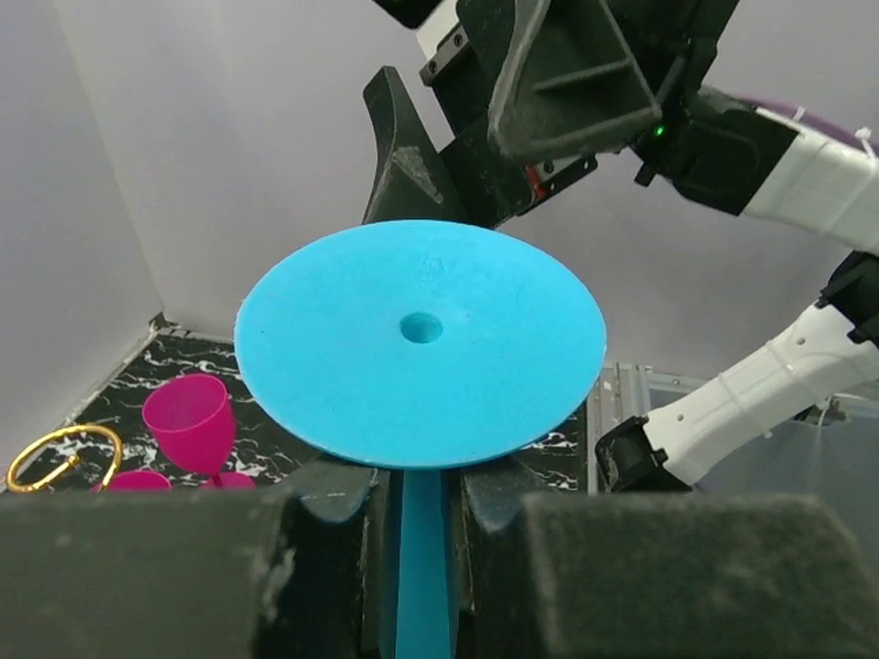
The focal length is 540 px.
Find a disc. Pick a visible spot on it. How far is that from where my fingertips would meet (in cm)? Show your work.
Where the fingertips would meet: at (423, 401), depth ≈ 14.9 cm
Disc: at (409, 343), depth ≈ 10.7 cm
Forward = object depth − fingertip depth = 10.7 − 14.9 = -4.2 cm
Right of the fingertips ≈ -0.2 cm
Down from the fingertips ≈ -1.7 cm
Total distance = √(forward² + right² + down²) = √((-4.2)² + (-0.2)² + (-1.7)²) = 4.5 cm
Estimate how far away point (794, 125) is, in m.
0.308
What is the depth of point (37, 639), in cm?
3.0
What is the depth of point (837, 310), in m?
0.429
